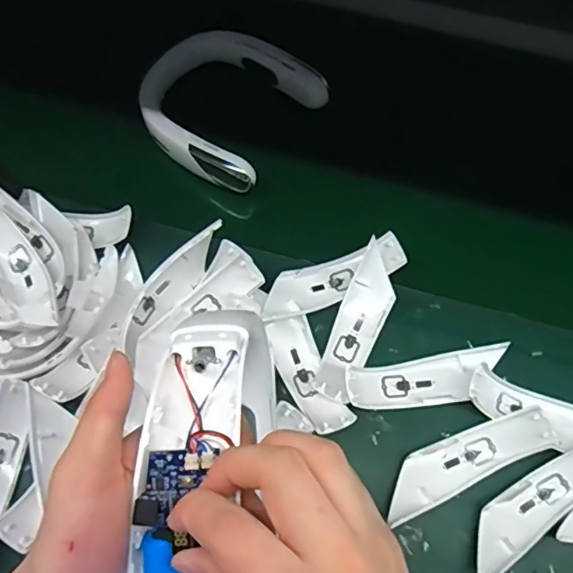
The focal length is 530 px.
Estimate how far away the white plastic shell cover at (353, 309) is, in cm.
57.9
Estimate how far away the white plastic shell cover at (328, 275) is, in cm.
59.2
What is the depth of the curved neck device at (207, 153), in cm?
68.6
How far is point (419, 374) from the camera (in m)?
0.535
